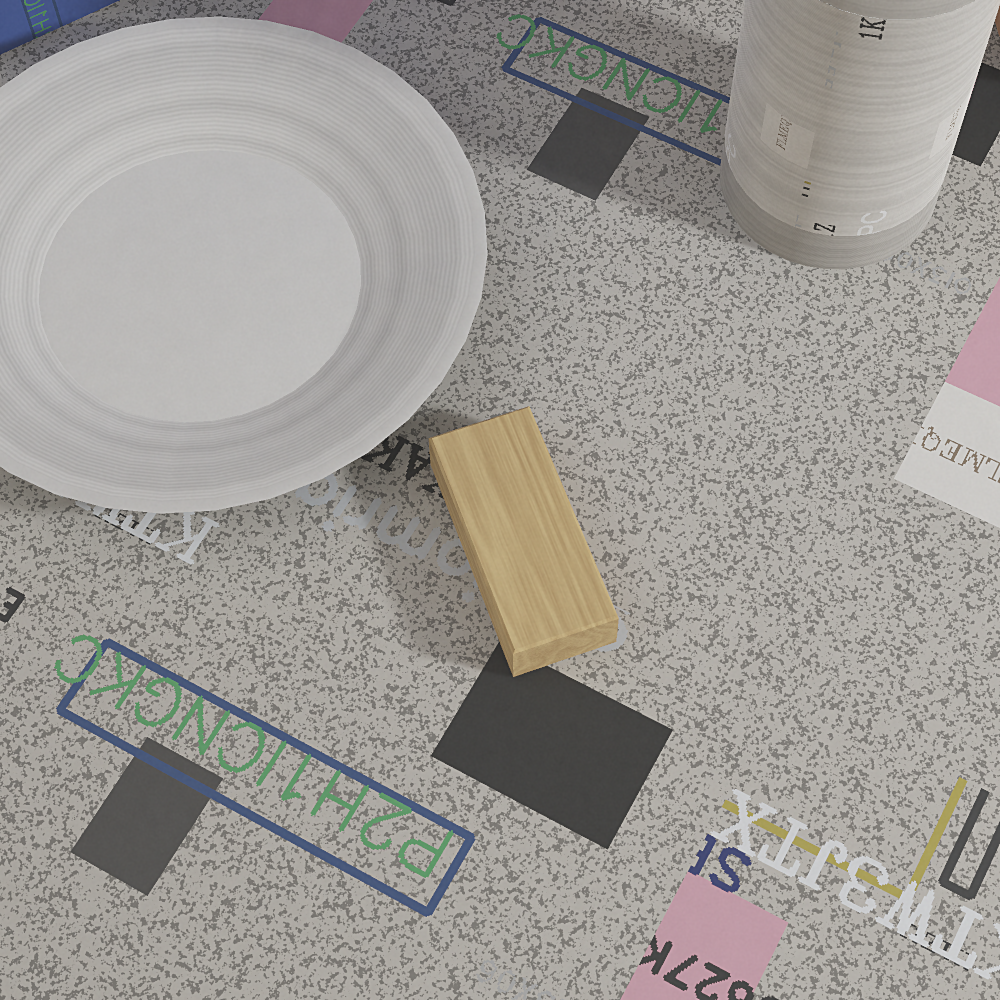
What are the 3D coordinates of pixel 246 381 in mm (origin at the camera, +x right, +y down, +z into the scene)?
(-62, -29, 491)

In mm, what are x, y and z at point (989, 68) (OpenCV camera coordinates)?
(132, -116, 538)

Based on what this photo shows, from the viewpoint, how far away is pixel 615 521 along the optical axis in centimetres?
47.8

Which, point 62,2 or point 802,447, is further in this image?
point 62,2

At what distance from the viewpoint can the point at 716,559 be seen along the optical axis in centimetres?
47.3

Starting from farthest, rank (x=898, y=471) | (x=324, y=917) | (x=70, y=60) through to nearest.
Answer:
(x=70, y=60), (x=898, y=471), (x=324, y=917)

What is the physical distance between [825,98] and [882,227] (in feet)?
0.177

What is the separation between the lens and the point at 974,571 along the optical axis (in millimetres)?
471

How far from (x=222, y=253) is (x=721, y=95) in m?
0.140

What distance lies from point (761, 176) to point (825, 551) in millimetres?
94

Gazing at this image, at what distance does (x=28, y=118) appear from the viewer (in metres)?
0.514

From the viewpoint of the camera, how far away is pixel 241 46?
1.714 ft

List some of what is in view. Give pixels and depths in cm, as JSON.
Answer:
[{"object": "plate", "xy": [222, 262], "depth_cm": 50.7}]

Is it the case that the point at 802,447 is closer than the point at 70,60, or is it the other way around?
the point at 802,447

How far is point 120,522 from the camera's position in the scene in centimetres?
47.9

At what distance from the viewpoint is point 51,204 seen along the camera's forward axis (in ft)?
1.682

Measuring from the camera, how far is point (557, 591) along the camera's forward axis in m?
0.453

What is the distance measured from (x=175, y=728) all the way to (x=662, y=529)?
0.404 ft
